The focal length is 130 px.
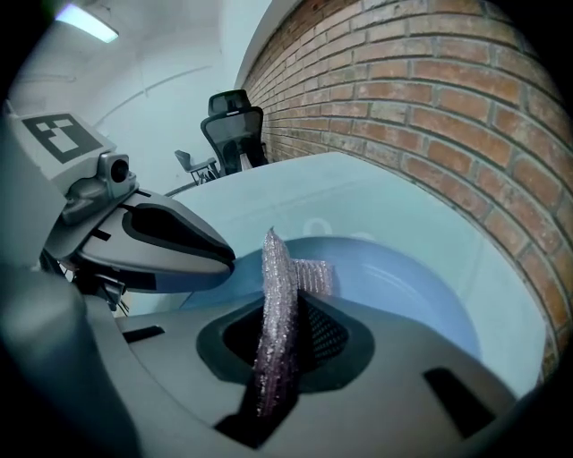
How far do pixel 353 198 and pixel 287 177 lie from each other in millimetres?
160

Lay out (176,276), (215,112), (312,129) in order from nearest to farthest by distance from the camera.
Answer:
(176,276)
(312,129)
(215,112)

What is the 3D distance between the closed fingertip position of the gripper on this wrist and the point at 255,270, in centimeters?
2.9

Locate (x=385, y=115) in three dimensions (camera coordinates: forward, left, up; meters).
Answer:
(0.249, -0.251, 0.285)

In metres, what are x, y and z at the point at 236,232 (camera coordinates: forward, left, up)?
(0.195, 0.077, -0.010)

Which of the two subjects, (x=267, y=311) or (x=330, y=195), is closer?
(x=267, y=311)

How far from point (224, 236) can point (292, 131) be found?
0.802 m

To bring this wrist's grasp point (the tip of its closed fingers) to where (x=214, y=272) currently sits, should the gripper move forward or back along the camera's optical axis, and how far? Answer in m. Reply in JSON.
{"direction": "back", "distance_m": 0.019}

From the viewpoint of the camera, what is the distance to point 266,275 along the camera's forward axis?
0.310 feet

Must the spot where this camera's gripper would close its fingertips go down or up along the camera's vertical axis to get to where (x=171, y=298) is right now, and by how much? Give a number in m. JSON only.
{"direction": "down", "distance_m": 0.031}

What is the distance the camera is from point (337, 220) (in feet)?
0.623

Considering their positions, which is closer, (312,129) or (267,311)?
(267,311)

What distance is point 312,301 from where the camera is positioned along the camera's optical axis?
0.078 m

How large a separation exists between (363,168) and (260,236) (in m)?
0.332

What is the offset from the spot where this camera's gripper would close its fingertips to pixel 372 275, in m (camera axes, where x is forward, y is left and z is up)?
(0.007, -0.087, 0.005)

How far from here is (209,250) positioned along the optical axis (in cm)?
10.1

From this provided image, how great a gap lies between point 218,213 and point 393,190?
0.350 metres

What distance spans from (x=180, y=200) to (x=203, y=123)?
88.6 centimetres

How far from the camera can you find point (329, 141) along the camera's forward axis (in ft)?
1.619

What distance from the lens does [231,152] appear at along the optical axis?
1.057 m

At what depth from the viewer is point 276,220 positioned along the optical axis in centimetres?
20.5

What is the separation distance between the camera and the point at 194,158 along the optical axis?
207.1 centimetres

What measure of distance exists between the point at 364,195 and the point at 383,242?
11.5cm

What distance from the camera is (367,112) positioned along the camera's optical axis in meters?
0.289

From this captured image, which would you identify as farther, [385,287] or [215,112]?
[215,112]

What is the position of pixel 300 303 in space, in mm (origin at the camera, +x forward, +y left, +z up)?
(85, -8, -53)

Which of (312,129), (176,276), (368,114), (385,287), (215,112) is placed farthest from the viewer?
(215,112)
